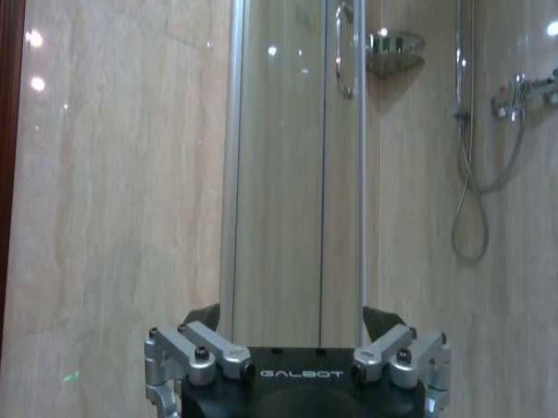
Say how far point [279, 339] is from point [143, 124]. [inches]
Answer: 21.3 in
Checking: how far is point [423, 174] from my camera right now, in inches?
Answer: 51.6 in
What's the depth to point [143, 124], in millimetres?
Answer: 792 mm
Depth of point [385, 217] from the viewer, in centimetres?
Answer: 142.4 cm
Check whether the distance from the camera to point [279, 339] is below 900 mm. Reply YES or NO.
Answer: YES
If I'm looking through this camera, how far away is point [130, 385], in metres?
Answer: 0.755 m
